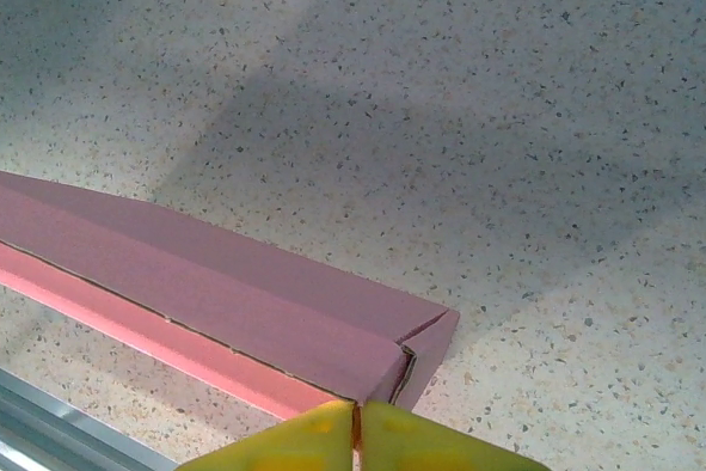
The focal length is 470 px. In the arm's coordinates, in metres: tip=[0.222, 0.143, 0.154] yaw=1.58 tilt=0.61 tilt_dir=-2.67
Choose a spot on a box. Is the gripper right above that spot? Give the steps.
Box: pixel (204, 282)
Where the gripper would land: (384, 398)
Offset right in the picture ≈ -0.051 m
Offset up in the picture ≈ 0.028 m
Picture right, in the arm's axes = (cos(yaw), sin(yaw)) = (cos(1.58), sin(1.58)) = (-0.009, 1.000)
Picture up, in the arm's axes = (-sin(yaw), cos(yaw)) = (-1.000, -0.009)
Move = offset right · picture right + offset up · picture up = -0.051 · (-0.009, 1.000) + 0.028 · (-1.000, -0.009) = (-0.028, -0.051) m
Goal = tip + move = (0.222, 0.143) + (-0.028, -0.051) = (0.194, 0.092) m
Length of the move = √((-0.028)² + (-0.051)²) = 0.058 m
Lined up (within 0.02 m)? 0.058 ≥ 0.02, so no
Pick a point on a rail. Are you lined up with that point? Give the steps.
Rail: pixel (37, 432)
Where the gripper would land: (384, 398)
Offset right in the picture ≈ -0.275 m
Offset up in the picture ≈ -0.068 m
Picture right, in the arm's axes = (cos(yaw), sin(yaw)) = (cos(1.58), sin(1.58)) = (-0.009, 1.000)
Picture up, in the arm's axes = (-sin(yaw), cos(yaw)) = (-1.000, -0.009)
Move = offset right · picture right + offset up · picture up = -0.275 · (-0.009, 1.000) + (-0.068) · (-1.000, -0.009) = (0.070, -0.274) m
Goal = tip + move = (0.222, 0.143) + (0.070, -0.274) = (0.292, -0.131) m
Length of the move = √(0.070² + (-0.274)²) = 0.283 m
Lined up (within 0.02 m)? 0.283 ≥ 0.02, so no
